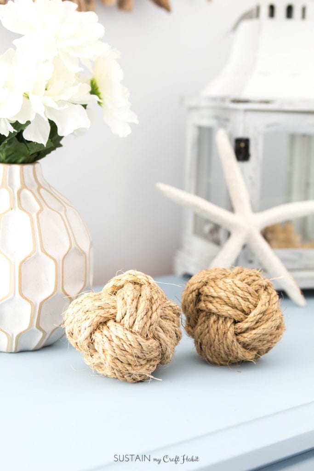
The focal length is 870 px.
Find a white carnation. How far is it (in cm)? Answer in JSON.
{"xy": [113, 93], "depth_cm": 67.2}
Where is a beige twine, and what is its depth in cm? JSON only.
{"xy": [124, 327], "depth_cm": 62.2}
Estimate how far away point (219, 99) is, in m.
0.846
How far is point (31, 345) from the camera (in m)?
0.689
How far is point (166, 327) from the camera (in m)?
0.639
